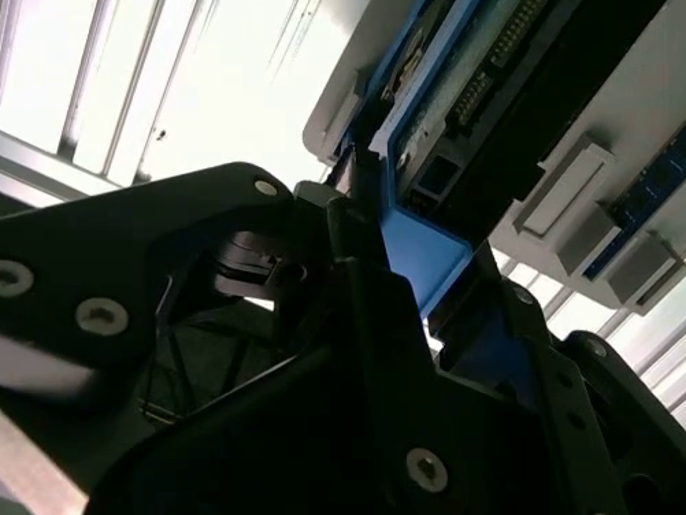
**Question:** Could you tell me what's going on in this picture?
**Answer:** A black robotic gripper is seen up close, with its fingers at a blue holder containing an electronic part, next to pale grey fixtures above a bright ridged metal surface.

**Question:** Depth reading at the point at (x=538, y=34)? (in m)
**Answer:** 0.096m

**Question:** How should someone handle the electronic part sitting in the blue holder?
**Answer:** Hold it gently by its edges and avoid touching the connectors or exposed circuitry.

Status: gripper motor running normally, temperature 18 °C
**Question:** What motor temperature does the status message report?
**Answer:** The motor temperature is reported as 18 °C.

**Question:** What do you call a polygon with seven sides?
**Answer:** A heptagon

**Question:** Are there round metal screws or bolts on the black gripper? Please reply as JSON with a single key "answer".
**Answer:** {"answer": "yes"}

